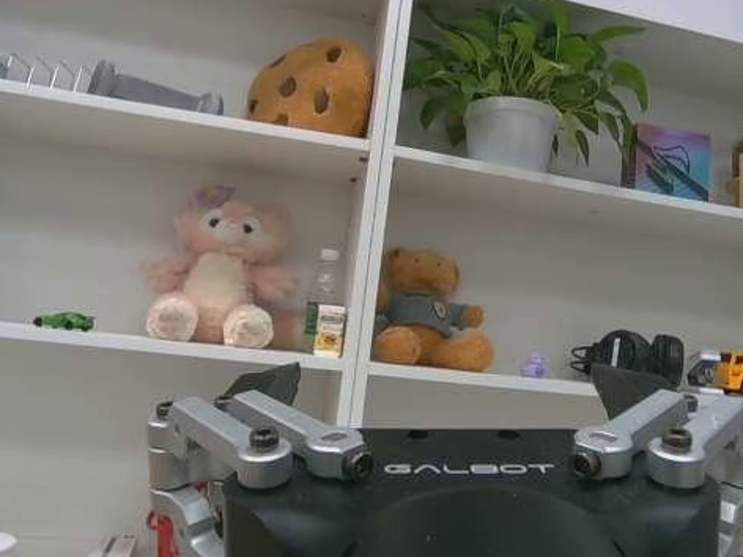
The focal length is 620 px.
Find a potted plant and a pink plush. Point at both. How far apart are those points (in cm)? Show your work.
Potted plant: pixel (542, 88), depth ≈ 105.6 cm
Pink plush: pixel (227, 288), depth ≈ 99.2 cm
Offset in the image plane ≈ 61.9 cm
Depth offset = 105.6 − 99.2 = 6.4 cm
Total distance = √(offset in the image plane² + depth offset²) = √(61.9² + 6.4²) = 62.2 cm
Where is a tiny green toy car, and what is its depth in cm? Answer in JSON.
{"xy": [66, 320], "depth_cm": 85.5}
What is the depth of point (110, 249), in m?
1.089
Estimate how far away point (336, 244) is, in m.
1.177
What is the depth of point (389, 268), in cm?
115.0
